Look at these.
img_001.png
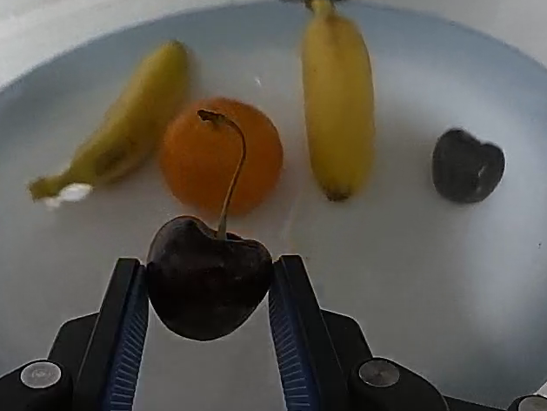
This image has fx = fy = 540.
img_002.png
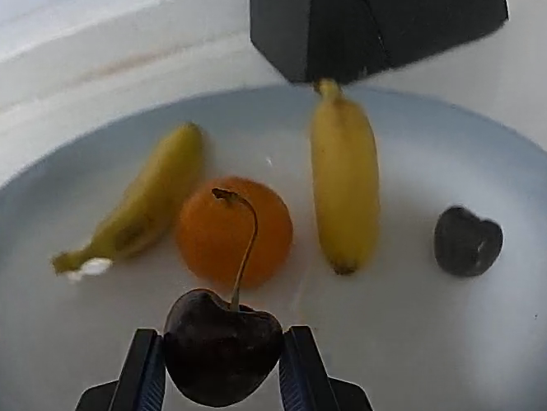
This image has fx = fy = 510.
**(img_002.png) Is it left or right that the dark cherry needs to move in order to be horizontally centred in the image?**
left

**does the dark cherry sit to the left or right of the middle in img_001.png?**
right

